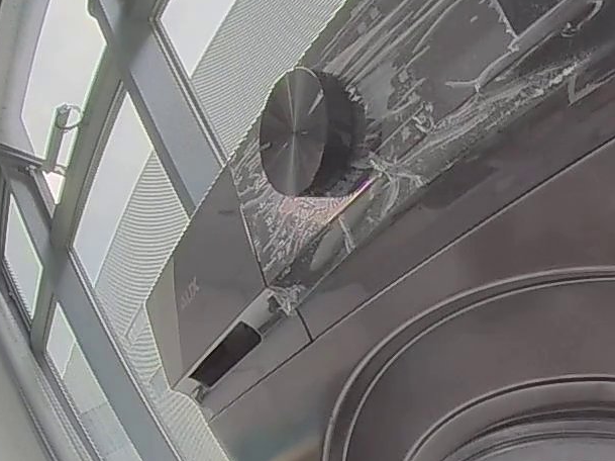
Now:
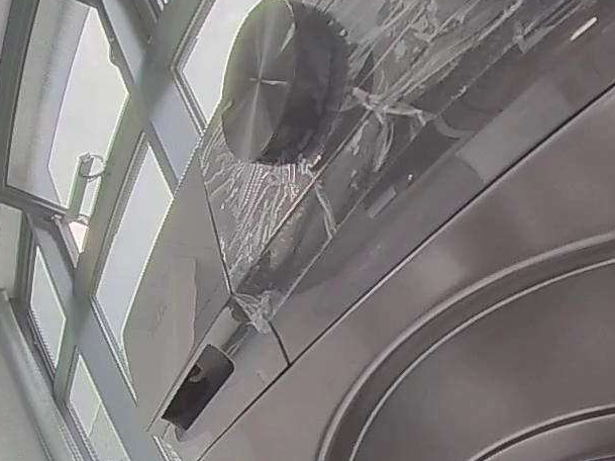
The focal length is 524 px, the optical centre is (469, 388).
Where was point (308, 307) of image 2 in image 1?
[328, 302]
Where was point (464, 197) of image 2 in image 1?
[448, 238]
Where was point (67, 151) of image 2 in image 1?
[41, 101]
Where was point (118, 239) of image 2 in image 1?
[95, 187]
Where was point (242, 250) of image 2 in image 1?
[276, 253]
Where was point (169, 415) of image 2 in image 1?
[197, 373]
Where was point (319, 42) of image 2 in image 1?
[341, 102]
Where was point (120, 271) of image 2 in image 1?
[97, 218]
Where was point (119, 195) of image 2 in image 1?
[97, 144]
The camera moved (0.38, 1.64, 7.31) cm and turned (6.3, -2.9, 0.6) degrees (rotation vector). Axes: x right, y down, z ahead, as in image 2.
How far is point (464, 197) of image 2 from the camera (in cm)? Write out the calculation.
Match in image 1: (448, 238)
Lens distortion: too large to triangulate
Depth by eye ≈ 14.7 cm
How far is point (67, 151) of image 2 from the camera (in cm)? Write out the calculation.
Match in image 1: (41, 101)
Lens distortion: too large to triangulate
Depth by eye ≈ 199.6 cm
